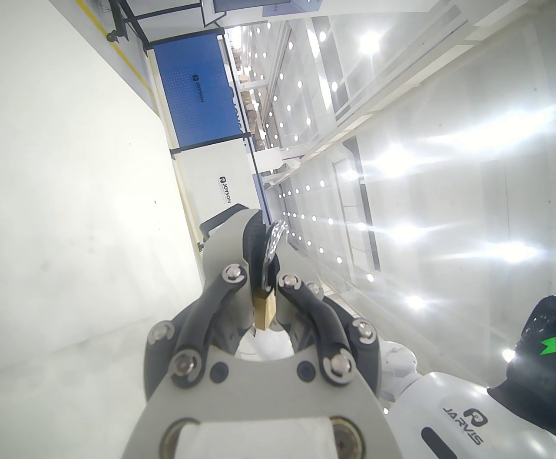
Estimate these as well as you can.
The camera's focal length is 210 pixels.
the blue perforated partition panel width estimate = 2.9ft.
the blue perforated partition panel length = 4.8ft.
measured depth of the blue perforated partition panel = 9.3ft.
